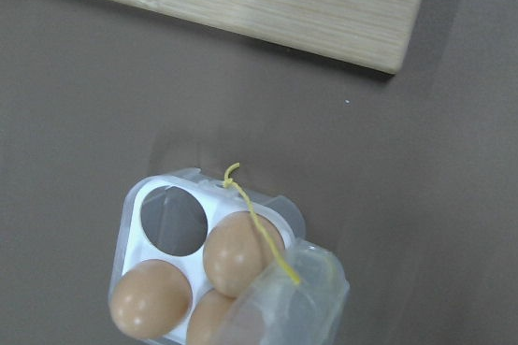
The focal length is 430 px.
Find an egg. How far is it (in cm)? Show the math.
Position in the image: (151, 301)
Edges: (125, 275), (175, 326)
Size in pixels = sqrt((175 - 125)**2 + (326 - 275)**2) = 71 px
True size ~ 4.0 cm
Distance = focal length * true size / size in pixels = 430 * 4.0 / 71 = 24.2 cm
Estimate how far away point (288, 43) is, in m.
0.23
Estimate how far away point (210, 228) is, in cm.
24.1
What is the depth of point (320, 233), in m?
0.26
